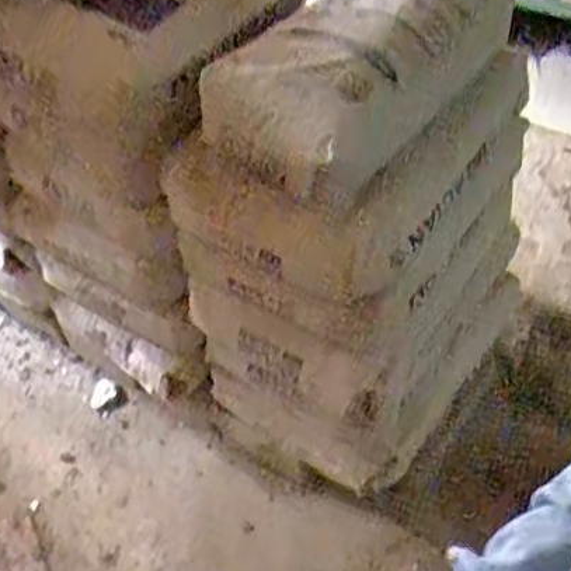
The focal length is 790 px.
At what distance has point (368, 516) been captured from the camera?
55.91 inches

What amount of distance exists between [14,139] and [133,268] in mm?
288

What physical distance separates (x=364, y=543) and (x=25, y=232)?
2.823 ft

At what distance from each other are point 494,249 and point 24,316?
1.06m

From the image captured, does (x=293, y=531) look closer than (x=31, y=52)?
No

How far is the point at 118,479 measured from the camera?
159.3cm

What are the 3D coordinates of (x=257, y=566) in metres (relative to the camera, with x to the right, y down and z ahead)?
(-0.051, 0.508, 1.415)

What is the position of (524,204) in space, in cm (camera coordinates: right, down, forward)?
(57.6, -19.7, 187.1)

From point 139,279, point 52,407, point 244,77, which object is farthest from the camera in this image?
point 52,407

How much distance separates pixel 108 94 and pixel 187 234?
0.773ft

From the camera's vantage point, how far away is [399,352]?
1388 millimetres

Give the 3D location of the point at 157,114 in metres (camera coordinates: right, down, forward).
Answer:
(-0.183, -0.247, 1.163)

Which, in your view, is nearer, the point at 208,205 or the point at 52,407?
the point at 208,205

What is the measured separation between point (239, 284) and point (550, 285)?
76.2cm

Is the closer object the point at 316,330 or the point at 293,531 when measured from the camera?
the point at 316,330

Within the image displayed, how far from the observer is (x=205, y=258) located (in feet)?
4.07

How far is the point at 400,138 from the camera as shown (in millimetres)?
1238

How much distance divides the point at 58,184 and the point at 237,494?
2.138 feet

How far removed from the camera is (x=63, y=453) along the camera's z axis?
163.0cm

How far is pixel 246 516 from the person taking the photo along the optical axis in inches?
57.36

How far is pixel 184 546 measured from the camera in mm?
1457

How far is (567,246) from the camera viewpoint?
1.76 meters

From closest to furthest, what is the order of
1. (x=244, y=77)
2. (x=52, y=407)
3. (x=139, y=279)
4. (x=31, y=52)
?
1. (x=244, y=77)
2. (x=31, y=52)
3. (x=139, y=279)
4. (x=52, y=407)
